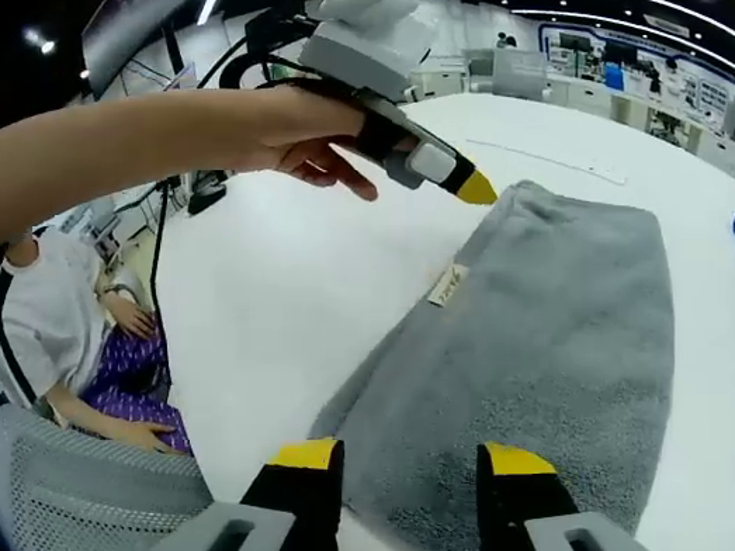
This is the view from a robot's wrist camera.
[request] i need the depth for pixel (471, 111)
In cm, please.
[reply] 70.6 cm.
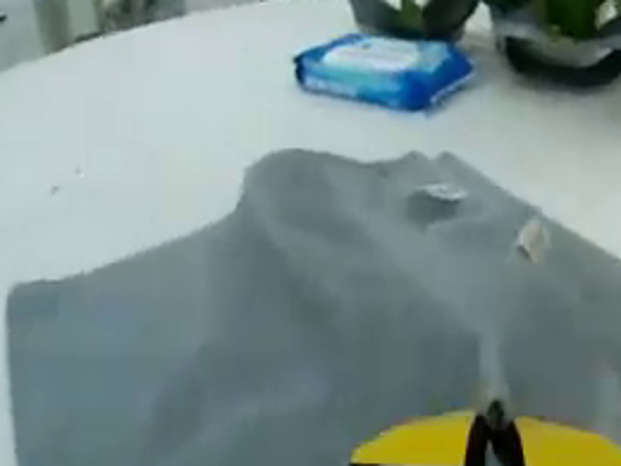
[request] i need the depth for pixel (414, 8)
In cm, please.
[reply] 51.5 cm.
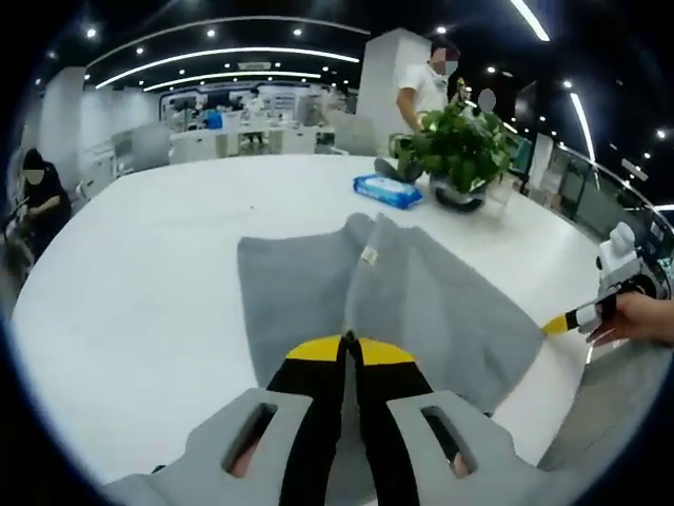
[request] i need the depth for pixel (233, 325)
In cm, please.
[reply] 20.1 cm.
